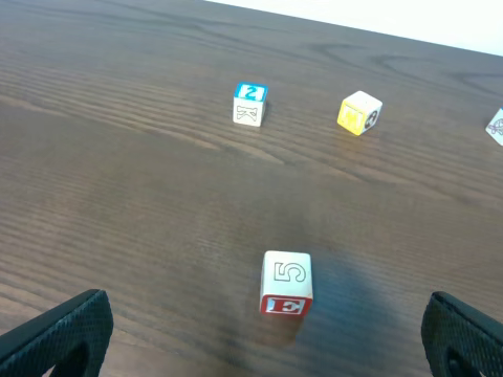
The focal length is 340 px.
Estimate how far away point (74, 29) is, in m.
0.455
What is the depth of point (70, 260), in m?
0.233
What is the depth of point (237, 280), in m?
0.235
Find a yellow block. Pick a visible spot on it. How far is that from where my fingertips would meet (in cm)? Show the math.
Where the fingertips would meet: at (260, 309), depth ≈ 9.5 cm
Yellow block: at (351, 119), depth ≈ 35.1 cm
Forward = object depth − fingertip depth = 35.1 − 9.5 = 25.6 cm
Right of the fingertips ≈ 9.1 cm
Down from the fingertips ≈ -10.5 cm
Total distance = √(forward² + right² + down²) = √(25.6² + 9.1² + (-10.5)²) = 29.1 cm
